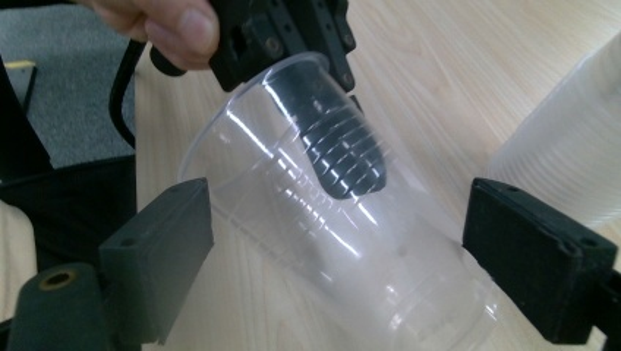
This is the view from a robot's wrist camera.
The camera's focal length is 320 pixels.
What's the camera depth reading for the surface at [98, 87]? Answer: 114.2 cm
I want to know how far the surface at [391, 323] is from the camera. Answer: 11.1 cm
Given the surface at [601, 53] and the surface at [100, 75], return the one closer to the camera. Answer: The surface at [601, 53]
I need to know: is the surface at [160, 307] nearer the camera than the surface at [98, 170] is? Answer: Yes
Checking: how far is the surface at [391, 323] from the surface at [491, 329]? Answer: 9.7 cm
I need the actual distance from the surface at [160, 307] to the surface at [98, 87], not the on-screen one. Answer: 134.6 cm
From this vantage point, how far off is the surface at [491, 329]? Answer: 17.1 cm
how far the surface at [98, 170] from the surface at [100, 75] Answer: 105.2 cm
